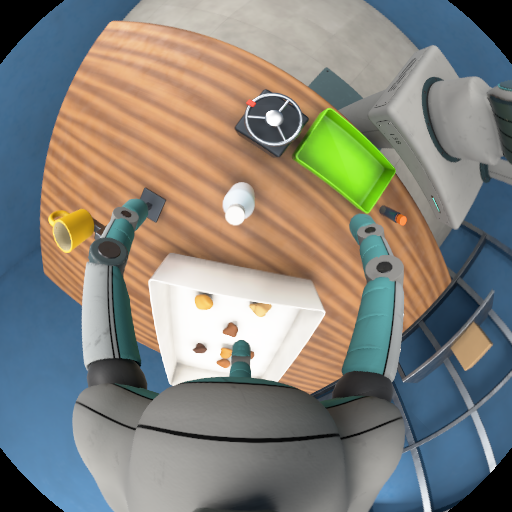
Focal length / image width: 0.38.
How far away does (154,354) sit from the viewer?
1.340 metres

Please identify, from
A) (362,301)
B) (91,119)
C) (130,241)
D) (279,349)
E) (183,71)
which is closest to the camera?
(362,301)

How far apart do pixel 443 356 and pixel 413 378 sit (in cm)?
25.1

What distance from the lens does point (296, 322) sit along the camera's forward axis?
0.585 meters

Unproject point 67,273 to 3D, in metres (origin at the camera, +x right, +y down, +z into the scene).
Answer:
(-0.788, 0.073, 0.528)

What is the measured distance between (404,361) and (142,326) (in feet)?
6.286

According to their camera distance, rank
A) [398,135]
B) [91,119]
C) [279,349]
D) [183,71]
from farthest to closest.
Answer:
[279,349] → [91,119] → [183,71] → [398,135]

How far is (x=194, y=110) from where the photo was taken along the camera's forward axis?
0.325 m

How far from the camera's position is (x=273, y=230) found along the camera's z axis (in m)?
0.468

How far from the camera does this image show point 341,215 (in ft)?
1.472

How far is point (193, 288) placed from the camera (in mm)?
389

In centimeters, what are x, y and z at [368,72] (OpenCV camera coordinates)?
(73.4, -119.7, 68.5)

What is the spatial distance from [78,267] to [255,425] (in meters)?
0.839

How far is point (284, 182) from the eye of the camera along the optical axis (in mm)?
412

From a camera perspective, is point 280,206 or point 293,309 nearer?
point 280,206

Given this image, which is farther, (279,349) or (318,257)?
(279,349)

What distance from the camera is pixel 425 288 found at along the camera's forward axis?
58.6 centimetres

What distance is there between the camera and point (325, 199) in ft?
1.411

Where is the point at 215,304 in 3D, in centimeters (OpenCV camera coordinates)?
(-12.5, 15.0, 57.4)

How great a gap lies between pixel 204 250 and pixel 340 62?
1.375m

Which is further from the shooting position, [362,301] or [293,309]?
[293,309]

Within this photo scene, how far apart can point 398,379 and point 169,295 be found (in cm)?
183.5

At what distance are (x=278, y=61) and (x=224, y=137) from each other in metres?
0.965
